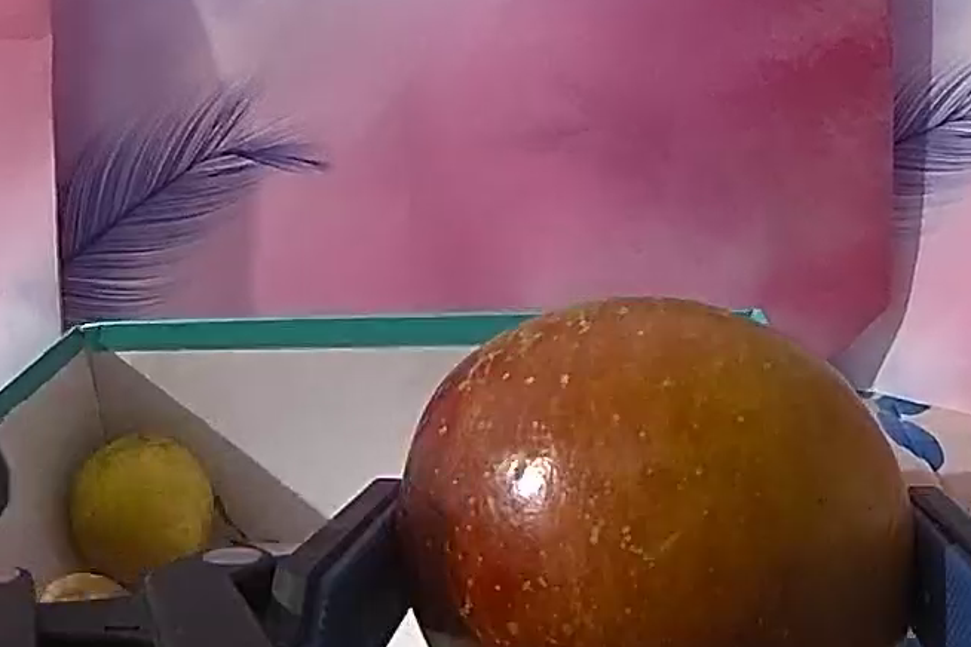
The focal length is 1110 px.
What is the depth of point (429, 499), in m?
0.116
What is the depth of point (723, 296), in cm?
54.0
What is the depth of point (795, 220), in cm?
53.1
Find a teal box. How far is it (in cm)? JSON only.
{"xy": [294, 413], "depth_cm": 43.5}
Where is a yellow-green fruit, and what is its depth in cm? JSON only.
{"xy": [137, 499], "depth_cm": 40.4}
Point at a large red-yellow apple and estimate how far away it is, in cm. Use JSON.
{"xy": [649, 506], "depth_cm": 10.4}
